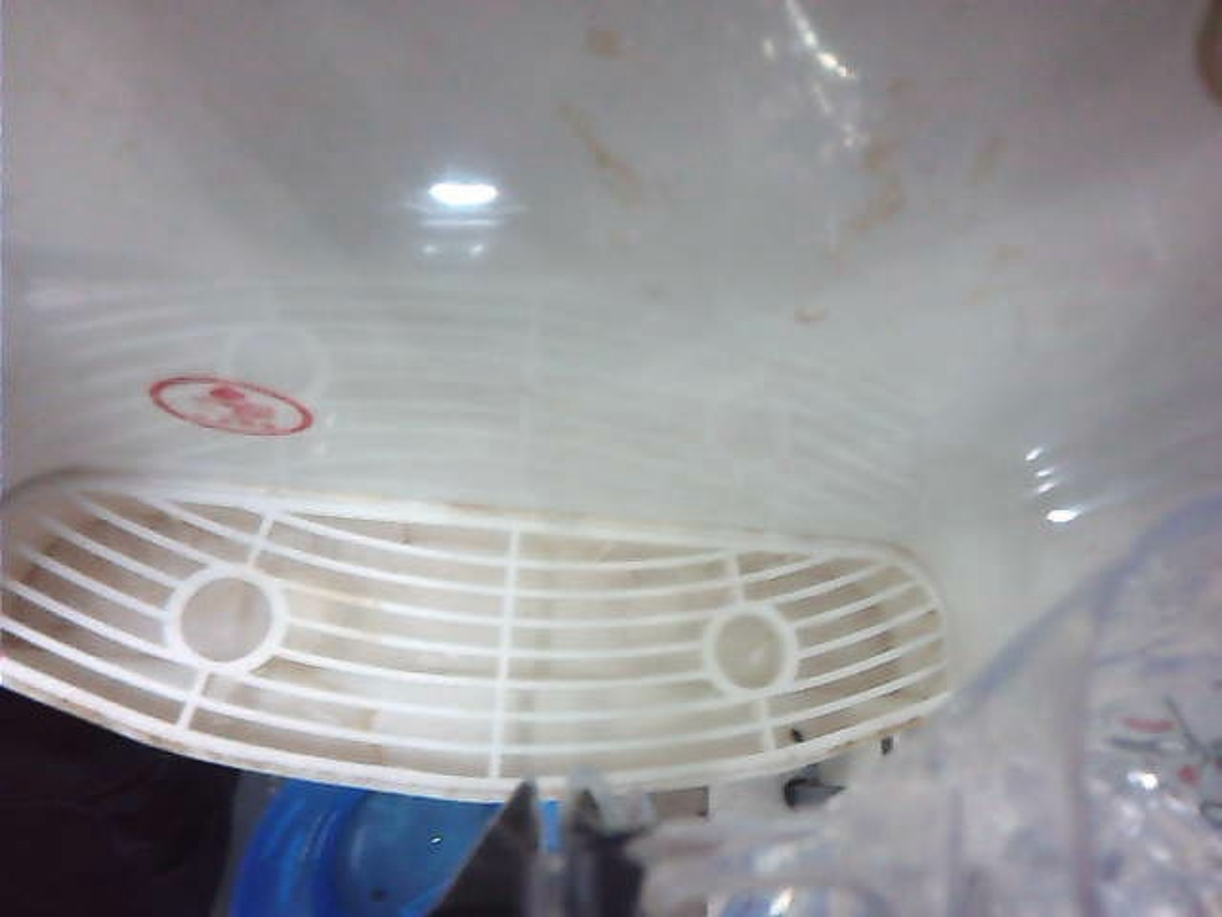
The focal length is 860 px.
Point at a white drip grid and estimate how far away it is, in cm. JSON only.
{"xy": [518, 633], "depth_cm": 20.5}
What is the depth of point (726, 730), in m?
0.208
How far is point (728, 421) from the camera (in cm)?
15.0
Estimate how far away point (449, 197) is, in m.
0.094
